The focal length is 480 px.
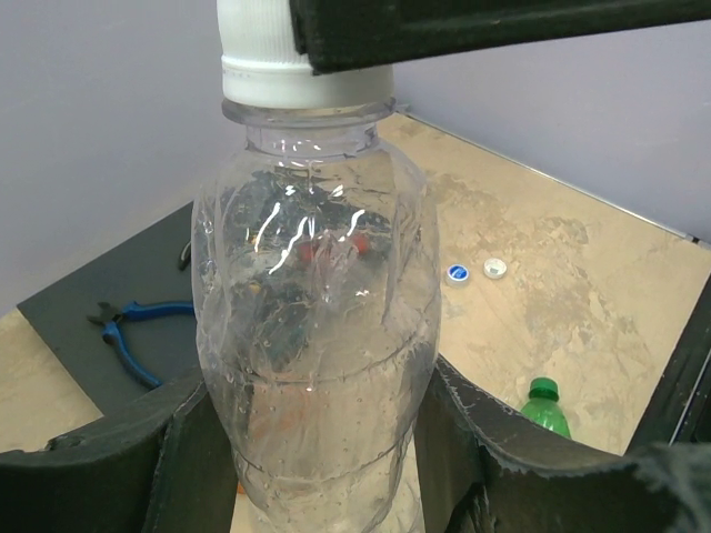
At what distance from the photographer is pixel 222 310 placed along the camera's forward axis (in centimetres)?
9.0

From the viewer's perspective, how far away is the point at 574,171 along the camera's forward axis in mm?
852

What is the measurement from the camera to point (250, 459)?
0.330 feet

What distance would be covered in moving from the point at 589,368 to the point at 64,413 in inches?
24.54

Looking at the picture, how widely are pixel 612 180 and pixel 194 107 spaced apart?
27.30 inches

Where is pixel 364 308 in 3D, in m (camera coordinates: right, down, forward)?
(0.002, 0.008, 0.090)

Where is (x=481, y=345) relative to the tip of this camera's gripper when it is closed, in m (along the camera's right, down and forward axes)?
(0.167, 0.075, 0.458)

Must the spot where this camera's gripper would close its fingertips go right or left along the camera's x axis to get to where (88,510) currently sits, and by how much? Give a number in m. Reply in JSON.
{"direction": "left", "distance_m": 0.022}

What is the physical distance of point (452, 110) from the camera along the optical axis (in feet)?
3.116

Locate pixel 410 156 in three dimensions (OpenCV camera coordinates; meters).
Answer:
(0.100, -0.202, 0.875)

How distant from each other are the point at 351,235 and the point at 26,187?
0.655 metres

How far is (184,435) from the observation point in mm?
81

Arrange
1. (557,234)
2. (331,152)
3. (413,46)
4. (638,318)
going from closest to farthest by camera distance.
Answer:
(413,46)
(331,152)
(638,318)
(557,234)

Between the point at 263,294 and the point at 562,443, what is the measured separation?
0.055 metres

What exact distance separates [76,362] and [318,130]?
1.850ft

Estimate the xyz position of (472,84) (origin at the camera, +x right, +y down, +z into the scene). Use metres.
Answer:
(0.218, -0.338, 0.889)

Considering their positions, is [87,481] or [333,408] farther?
[333,408]

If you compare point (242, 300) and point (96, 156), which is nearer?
point (242, 300)

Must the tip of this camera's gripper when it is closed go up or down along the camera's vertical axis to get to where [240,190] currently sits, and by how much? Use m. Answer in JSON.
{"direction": "up", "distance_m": 0.039}

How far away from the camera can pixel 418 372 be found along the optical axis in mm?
106

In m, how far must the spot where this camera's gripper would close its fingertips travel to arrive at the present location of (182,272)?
0.525

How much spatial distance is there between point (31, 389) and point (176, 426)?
2.004ft

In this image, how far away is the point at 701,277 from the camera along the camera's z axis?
0.685 metres

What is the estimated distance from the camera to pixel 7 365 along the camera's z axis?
0.585 metres

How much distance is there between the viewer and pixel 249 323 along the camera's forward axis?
8.8cm

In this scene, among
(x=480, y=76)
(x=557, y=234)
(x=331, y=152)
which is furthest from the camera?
(x=480, y=76)

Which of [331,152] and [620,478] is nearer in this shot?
[620,478]
